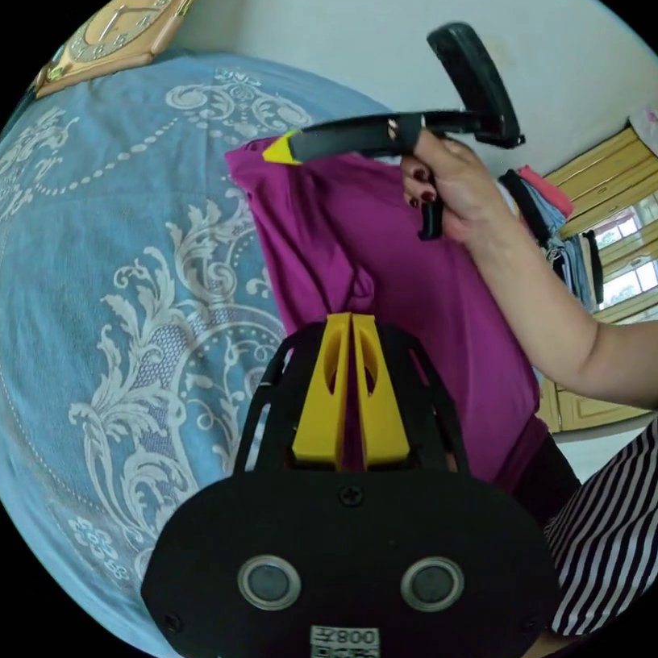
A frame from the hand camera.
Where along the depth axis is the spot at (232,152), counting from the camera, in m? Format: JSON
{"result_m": 0.232}
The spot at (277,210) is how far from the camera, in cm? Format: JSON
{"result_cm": 24.8}
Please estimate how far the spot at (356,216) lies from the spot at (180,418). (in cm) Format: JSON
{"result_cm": 34.4}
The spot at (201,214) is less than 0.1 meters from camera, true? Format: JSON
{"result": false}
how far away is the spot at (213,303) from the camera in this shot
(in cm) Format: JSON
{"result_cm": 20.0}
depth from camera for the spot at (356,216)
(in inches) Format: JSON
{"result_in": 12.9}
